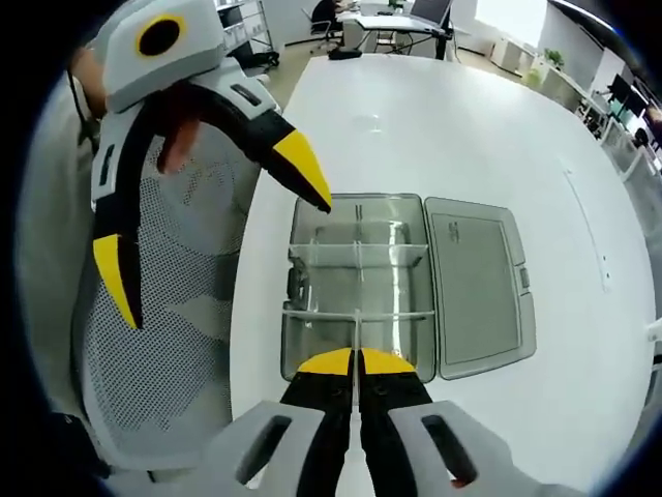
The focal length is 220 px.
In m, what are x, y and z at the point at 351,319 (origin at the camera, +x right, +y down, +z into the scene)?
(0.003, 0.062, 0.197)

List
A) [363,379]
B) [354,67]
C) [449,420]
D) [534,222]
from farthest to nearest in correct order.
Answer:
[354,67], [534,222], [363,379], [449,420]

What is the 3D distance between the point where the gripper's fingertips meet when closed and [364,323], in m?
0.069

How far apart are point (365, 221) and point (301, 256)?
0.083 meters

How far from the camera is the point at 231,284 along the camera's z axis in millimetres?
238

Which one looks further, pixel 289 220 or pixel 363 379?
pixel 289 220

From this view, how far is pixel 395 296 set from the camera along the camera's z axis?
0.668ft

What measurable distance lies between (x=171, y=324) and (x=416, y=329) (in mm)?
254

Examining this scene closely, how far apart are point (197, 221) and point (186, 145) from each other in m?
0.142

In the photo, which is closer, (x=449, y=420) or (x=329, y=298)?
(x=449, y=420)

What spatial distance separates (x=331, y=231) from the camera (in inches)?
9.16

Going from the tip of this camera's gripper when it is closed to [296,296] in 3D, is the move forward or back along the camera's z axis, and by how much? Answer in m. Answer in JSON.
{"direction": "forward", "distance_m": 0.044}

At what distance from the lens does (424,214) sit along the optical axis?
7.46 inches

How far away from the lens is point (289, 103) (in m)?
0.353

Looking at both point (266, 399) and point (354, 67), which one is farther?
point (354, 67)

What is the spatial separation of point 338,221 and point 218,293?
0.546ft

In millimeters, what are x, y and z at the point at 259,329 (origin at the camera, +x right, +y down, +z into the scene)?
(-91, 79, 200)

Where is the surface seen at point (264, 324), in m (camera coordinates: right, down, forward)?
(-0.085, 0.073, 0.201)

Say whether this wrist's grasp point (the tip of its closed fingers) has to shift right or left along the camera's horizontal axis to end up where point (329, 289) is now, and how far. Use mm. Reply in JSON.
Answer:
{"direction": "left", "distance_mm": 30}

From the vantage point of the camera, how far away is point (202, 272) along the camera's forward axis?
0.218 m

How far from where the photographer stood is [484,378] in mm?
163

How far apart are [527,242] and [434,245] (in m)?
0.153

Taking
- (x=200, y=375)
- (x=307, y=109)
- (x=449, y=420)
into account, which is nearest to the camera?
(x=449, y=420)

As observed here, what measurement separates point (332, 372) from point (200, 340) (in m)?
0.198

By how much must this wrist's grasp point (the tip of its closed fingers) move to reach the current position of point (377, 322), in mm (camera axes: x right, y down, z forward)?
(15, 10, 68)

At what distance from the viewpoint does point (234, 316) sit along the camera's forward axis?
0.206 m

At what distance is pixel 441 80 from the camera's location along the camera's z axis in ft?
1.252
